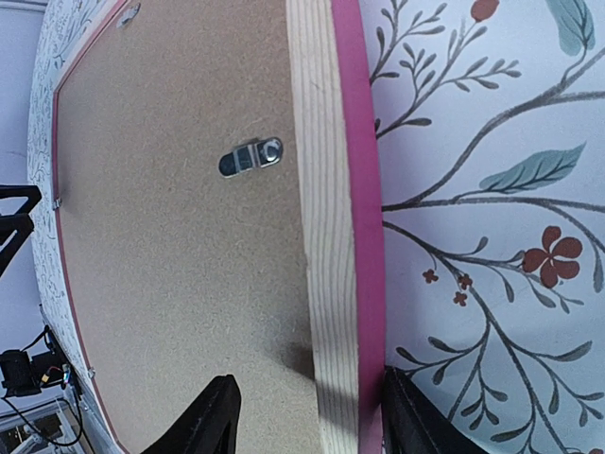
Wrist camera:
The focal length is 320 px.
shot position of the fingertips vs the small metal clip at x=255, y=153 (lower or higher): lower
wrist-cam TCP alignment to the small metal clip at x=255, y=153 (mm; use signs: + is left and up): [16, 66]
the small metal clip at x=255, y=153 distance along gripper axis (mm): 36
